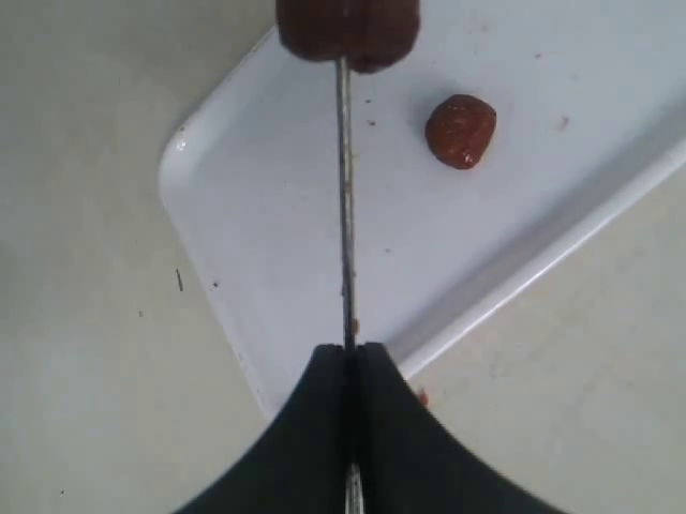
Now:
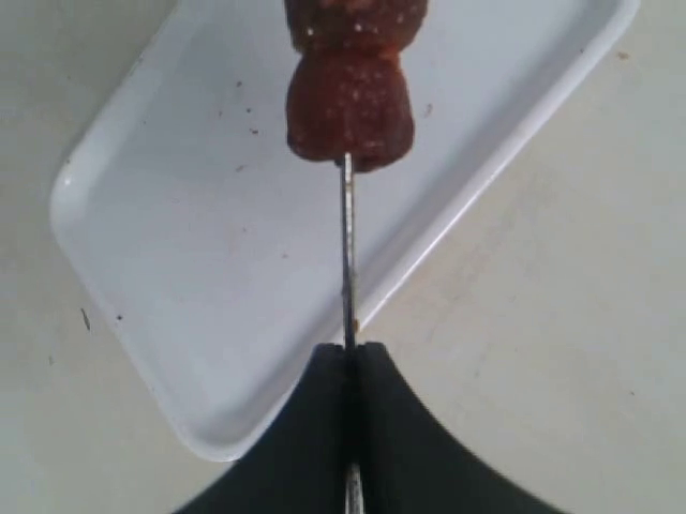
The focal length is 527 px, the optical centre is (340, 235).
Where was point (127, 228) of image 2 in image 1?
[231, 200]
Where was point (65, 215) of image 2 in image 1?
[174, 179]
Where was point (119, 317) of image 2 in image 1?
[215, 284]
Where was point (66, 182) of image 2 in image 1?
[178, 147]
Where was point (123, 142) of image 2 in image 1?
[237, 117]
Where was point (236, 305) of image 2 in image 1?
[330, 290]
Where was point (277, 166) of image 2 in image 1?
[389, 160]
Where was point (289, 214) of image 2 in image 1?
[396, 209]
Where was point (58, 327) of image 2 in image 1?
[153, 283]
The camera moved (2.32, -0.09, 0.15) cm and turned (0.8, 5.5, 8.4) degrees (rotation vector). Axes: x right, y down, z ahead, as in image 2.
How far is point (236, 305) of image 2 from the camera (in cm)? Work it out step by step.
Same point in image 1: (330, 290)
Lens distortion: small
Corrected for the turn = (330, 290) rotated by (-0.8, -5.5, -8.4) degrees = (288, 302)
Parallax in x = 288 - 236 = 52 px
Pixels from centre = 288 - 340 = -52 px
Depth = (focal length * move right - pixels from centre * move ahead) / parallax = (527 * 2.32 - (-52) * 0.15) / 52 = (1222.64 - (-7.8)) / 52 = 1230.44 / 52 = 23.7 cm
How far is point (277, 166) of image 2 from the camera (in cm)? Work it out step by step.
Same point in image 1: (389, 160)
Lens distortion: small
Corrected for the turn = (389, 160) rotated by (-0.8, -5.5, -8.4) degrees = (328, 165)
Parallax in x = 328 - 277 = 51 px
Pixels from centre = 328 - 340 = -12 px
Depth = (focal length * move right - pixels from centre * move ahead) / parallax = (527 * 2.32 - (-12) * 0.15) / 51 = (1222.64 - (-1.8)) / 51 = 1224.44 / 51 = 24.0 cm
